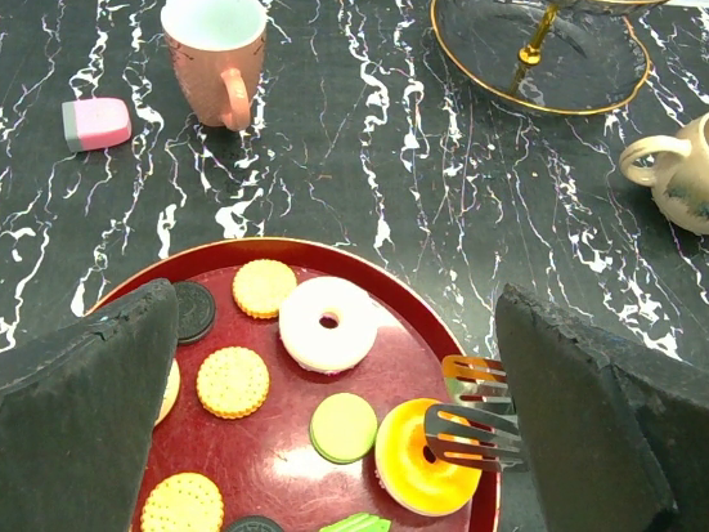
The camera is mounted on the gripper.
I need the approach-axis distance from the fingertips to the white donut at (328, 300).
approximately 5.3 inches
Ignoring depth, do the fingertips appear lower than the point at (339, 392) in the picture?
no
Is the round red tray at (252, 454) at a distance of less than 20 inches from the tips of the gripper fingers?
yes
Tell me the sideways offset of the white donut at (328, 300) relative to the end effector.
left 0.3 inches
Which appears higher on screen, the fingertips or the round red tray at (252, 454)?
the fingertips
